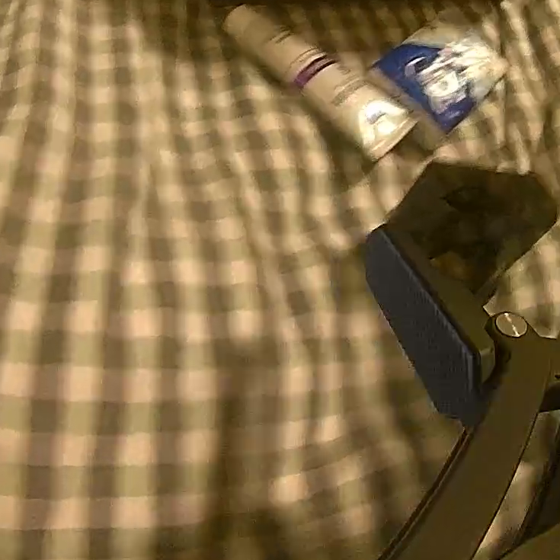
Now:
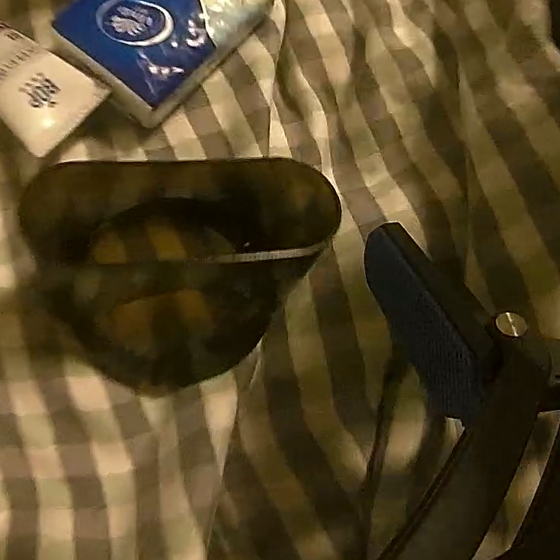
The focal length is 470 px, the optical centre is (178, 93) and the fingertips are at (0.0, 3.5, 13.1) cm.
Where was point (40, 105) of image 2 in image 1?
[372, 124]
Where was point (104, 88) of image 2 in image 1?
[413, 119]
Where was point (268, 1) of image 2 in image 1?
[501, 76]
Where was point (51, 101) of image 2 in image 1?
[379, 122]
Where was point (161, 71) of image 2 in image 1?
[448, 113]
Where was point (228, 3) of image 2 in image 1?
[483, 75]
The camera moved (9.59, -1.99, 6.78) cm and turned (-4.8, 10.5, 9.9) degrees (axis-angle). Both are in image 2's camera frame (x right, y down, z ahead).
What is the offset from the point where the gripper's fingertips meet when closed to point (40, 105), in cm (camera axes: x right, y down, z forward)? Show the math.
Same point in image 1: (372, 124)
Lens distortion: too large to triangulate
Depth by eye ≈ 14.7 cm
Right of the camera ≈ -4.5 cm
Down from the camera ≈ 0.4 cm
From the fingertips = (right, down, depth) - fingertips = (-4.5, 0.4, 14.7) - (0.0, 3.5, 13.1) = (-4.5, -3.1, 1.6) cm
Between the fingers? no
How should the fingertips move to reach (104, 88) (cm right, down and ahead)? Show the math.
Same point in image 1: (413, 119)
Lens distortion: too large to triangulate
Depth by eye ≈ 15.2 cm
Right of the camera = (x - centre x) · depth / focal length = (104 - 178) · 15.2 / 470 = -2.4 cm
Down from the camera = (y - centre y) · depth / focal length = (88 - 93) · 15.2 / 470 = -0.2 cm
From the fingertips = (right, down, depth) - fingertips = (-2.4, -0.2, 15.2) - (0.0, 3.5, 13.1) = (-2.4, -3.7, 2.1) cm
Between the fingers? no
